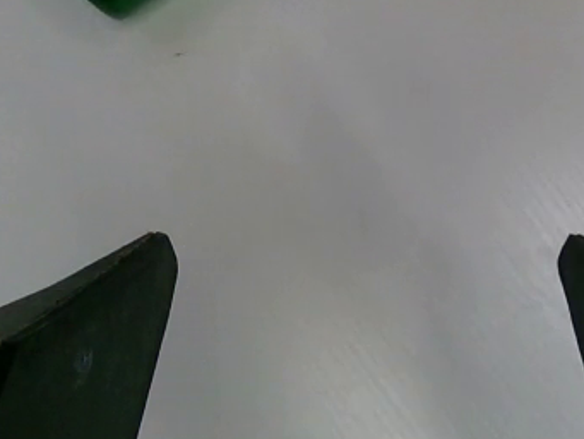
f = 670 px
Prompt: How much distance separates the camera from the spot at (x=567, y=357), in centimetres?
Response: 30.0 cm

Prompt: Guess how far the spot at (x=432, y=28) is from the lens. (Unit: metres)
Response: 0.314 m

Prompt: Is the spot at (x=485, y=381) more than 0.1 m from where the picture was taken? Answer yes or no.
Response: yes

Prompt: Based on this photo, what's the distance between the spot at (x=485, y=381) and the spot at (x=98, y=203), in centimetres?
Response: 21.0 cm

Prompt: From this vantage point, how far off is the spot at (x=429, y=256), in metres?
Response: 0.315 m

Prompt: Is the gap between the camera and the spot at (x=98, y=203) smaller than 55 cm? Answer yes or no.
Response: yes

